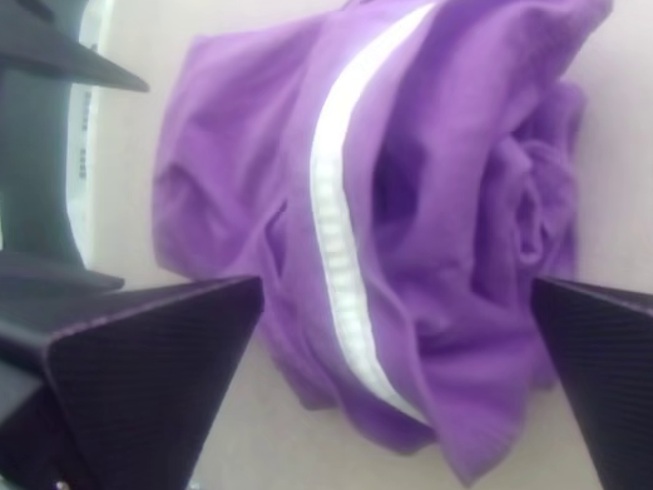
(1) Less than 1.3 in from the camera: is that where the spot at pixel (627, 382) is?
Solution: no
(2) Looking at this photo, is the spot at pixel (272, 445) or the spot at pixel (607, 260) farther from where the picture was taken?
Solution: the spot at pixel (272, 445)
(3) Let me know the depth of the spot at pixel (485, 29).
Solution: 3.1 in
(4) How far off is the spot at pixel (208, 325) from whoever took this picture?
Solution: 3.4 in
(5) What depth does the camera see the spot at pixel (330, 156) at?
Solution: 3.6 in
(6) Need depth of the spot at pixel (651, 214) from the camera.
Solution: 4.3 in
